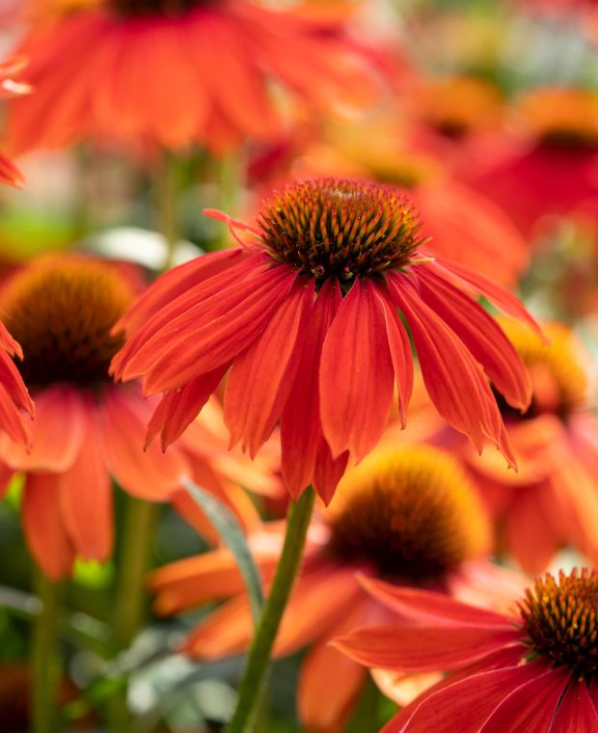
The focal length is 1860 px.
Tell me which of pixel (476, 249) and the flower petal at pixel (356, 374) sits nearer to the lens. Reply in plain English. Closer: the flower petal at pixel (356, 374)
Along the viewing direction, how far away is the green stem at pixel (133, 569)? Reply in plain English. That's 49.0cm.
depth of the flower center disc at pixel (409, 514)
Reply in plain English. About 45.1cm from the camera.
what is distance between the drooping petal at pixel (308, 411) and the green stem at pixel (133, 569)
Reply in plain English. approx 17.0cm
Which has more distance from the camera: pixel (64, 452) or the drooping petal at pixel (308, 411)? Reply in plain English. Pixel (64, 452) is the farther one.
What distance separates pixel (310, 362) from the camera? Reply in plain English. About 33.6cm from the camera.
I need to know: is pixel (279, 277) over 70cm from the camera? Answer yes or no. No.
